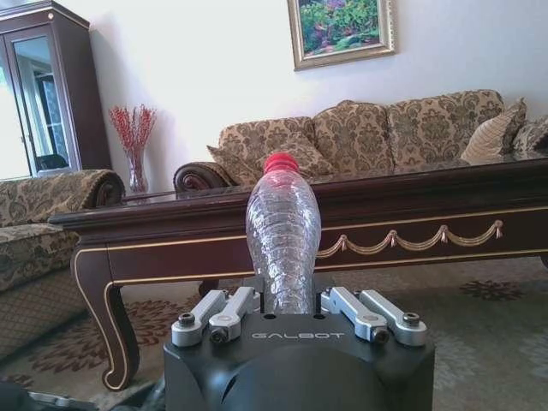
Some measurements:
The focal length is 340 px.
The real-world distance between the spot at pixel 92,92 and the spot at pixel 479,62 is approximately three hundred nineteen centimetres.
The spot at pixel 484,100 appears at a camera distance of two hundred twenty-six centimetres.
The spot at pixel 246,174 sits two hundred fourteen centimetres from the camera.
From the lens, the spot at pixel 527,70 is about two hundred forty-seven centimetres away.
